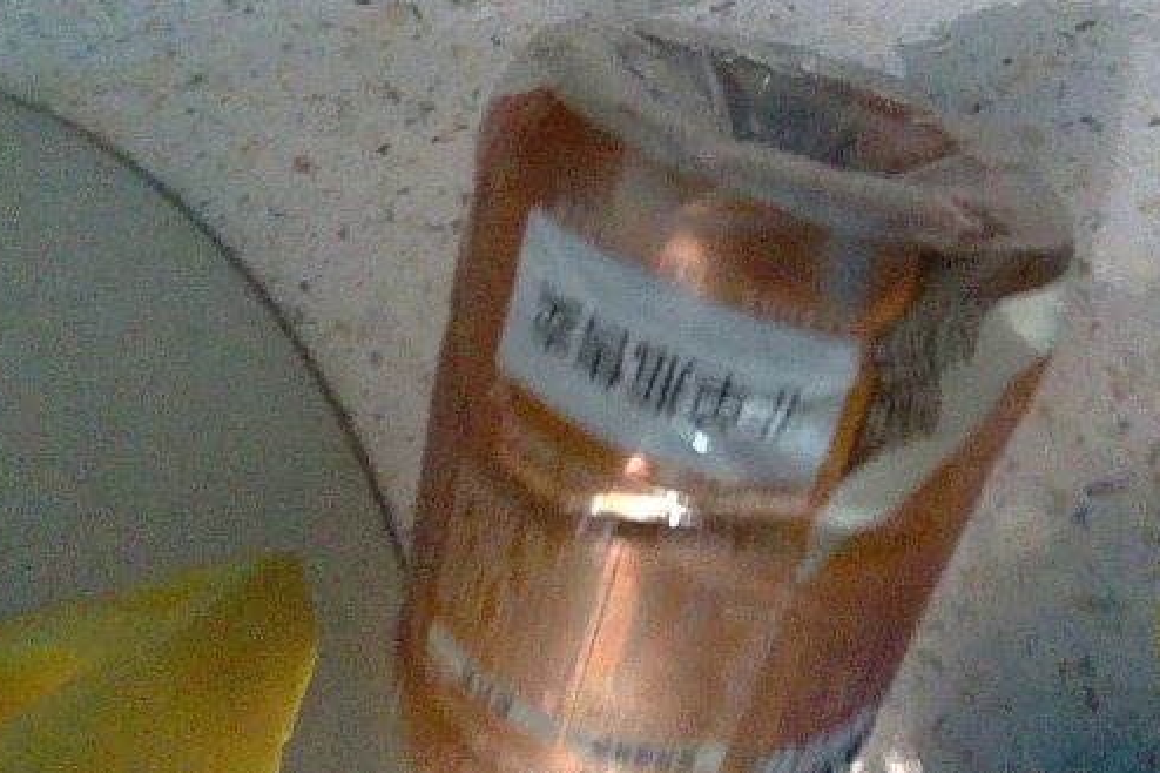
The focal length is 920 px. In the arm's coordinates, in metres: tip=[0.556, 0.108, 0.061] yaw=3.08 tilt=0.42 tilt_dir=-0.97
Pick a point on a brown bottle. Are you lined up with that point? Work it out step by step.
Brown bottle: pixel (693, 480)
Spot straight below the gripper: (733, 595)
Gap right in the image: about 0.003 m
Gap up in the image: about 0.020 m
Image right, in the arm's axes = (cos(yaw), sin(yaw)) = (cos(3.08), sin(3.08)) = (-0.998, 0.062)
Image up, in the arm's axes = (-sin(yaw), cos(yaw)) = (-0.062, -0.998)
Move = gap right * image right + gap up * image up = 0.003 * (-0.998, 0.062) + 0.020 * (-0.062, -0.998) = (-0.004, -0.020) m
Goal = tip + move = (0.556, 0.108) + (-0.004, -0.020) = (0.552, 0.088) m
Distance to move = sqrt((-0.004)^2 + (-0.020)^2) = 0.02040 m
Lined up (within 0.02 m)? 0.02040 >= 0.02, so no
